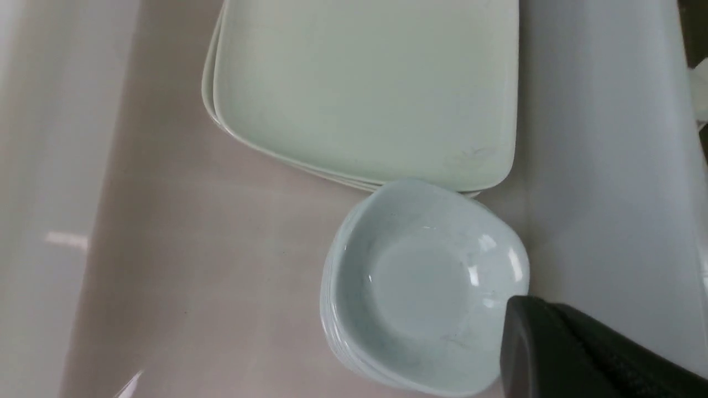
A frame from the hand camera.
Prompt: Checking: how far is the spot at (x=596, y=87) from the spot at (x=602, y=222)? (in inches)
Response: approximately 4.0 inches

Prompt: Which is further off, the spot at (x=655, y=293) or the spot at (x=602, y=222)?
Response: the spot at (x=602, y=222)

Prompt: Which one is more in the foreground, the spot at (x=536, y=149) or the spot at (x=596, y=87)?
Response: the spot at (x=596, y=87)

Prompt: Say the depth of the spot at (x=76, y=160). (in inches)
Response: approximately 13.1 inches

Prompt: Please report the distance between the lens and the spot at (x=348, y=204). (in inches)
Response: approximately 15.5 inches

